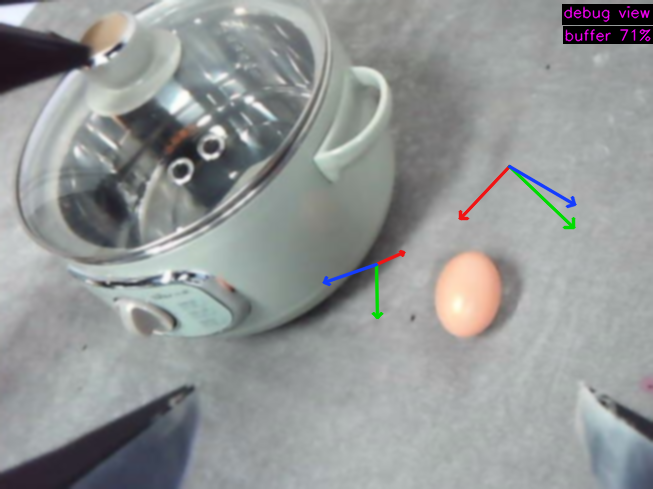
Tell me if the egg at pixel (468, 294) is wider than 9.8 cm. Nope
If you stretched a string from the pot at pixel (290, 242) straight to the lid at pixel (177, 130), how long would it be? Approximately 17.4 cm
